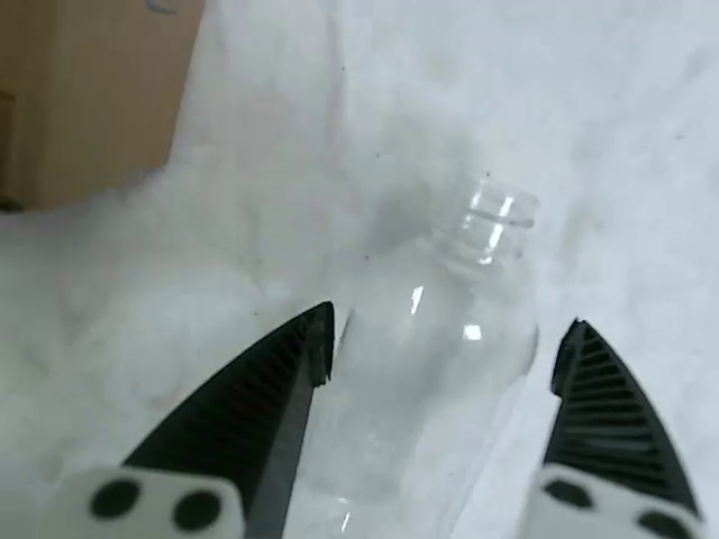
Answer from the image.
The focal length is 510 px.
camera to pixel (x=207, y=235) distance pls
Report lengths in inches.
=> Approximately 5.4 inches
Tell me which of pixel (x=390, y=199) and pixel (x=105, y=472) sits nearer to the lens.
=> Pixel (x=105, y=472)
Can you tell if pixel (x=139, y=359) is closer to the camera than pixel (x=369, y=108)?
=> Nope
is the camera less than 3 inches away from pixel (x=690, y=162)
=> Nope
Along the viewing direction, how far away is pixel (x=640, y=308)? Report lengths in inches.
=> Approximately 5.5 inches
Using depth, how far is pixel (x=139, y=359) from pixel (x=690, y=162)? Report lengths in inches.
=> Approximately 6.3 inches
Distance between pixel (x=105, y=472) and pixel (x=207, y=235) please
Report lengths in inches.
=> Approximately 2.9 inches
